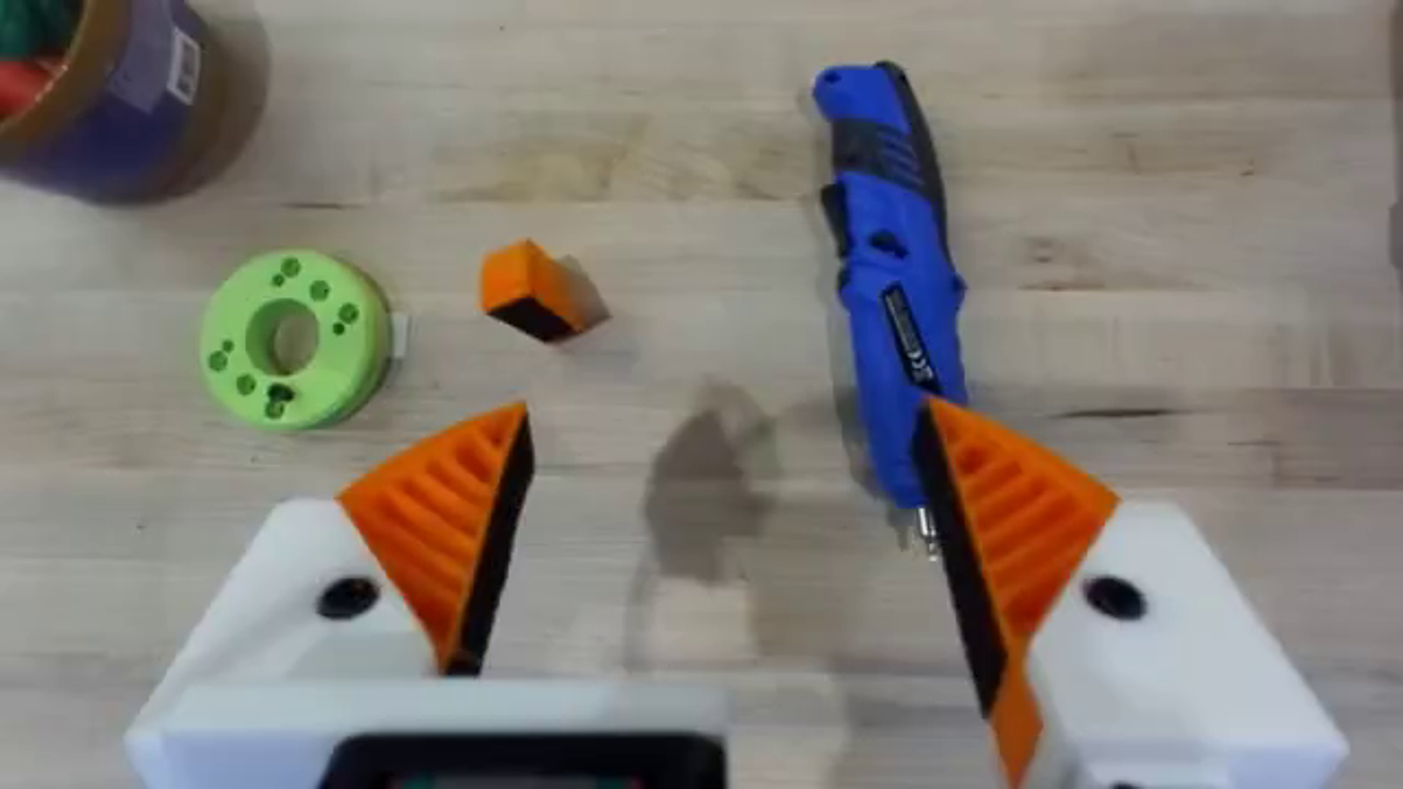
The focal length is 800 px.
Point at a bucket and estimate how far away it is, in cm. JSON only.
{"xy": [119, 90], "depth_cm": 34.7}
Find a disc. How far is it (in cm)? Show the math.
Position in the image: (290, 338)
Edges: (227, 409), (362, 275)
Span in the image = sqrt((362 - 227)^2 + (409 - 275)^2) = 190 px
Real span ≈ 9.1 cm
Distance from the camera = focal length * real span / span in the image = 800 * 9.1 / 190 = 38.3 cm
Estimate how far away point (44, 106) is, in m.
0.32
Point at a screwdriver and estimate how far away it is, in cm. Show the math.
Position in the image: (888, 264)
Edges: (842, 308), (965, 287)
Span in the image = sqrt((965 - 842)^2 + (308 - 287)^2) = 125 px
Real span ≈ 5.5 cm
Distance from the camera = focal length * real span / span in the image = 800 * 5.5 / 125 = 35.2 cm
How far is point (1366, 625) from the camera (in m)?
0.36
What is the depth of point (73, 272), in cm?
41.9
